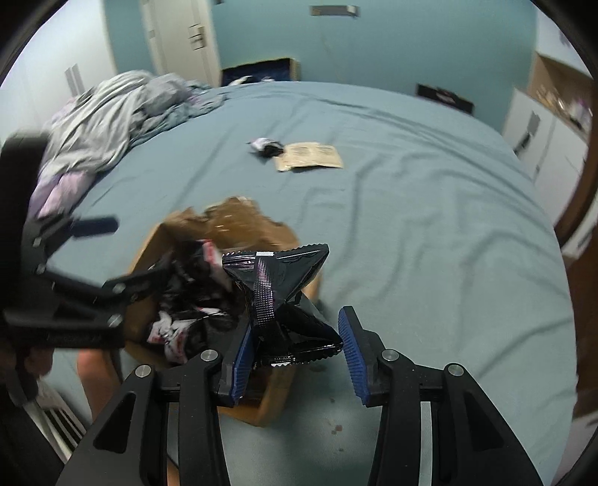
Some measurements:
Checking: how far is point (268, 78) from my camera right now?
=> Close to 138.6 cm.
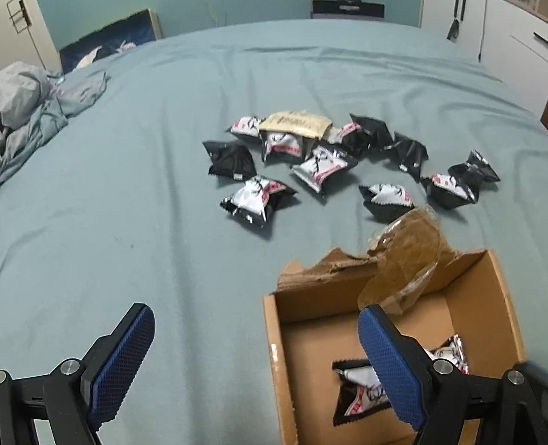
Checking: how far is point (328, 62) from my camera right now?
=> Close to 51.7 cm.
